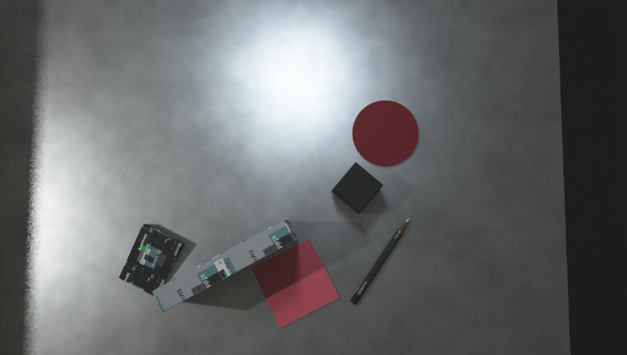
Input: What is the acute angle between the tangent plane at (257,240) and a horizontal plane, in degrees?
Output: 0 degrees
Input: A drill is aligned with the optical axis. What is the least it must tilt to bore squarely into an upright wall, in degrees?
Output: 85 degrees
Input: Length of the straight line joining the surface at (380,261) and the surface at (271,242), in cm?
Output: 17.5 centimetres
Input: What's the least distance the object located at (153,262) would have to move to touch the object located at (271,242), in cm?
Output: 1.0 centimetres
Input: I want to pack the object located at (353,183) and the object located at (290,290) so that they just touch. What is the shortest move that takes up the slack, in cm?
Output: 7.1 centimetres
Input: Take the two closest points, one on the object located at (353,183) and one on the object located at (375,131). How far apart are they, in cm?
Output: 1.8 centimetres
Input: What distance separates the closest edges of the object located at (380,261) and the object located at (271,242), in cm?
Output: 10.9 centimetres
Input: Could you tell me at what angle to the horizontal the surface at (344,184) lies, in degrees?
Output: 1 degree
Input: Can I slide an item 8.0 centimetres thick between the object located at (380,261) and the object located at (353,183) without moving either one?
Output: no
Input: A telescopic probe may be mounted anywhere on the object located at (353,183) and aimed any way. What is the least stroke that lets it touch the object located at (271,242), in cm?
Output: 7.4 centimetres
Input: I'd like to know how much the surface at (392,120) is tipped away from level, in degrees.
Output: 0 degrees
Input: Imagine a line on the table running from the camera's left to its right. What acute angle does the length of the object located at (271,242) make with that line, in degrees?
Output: 28 degrees
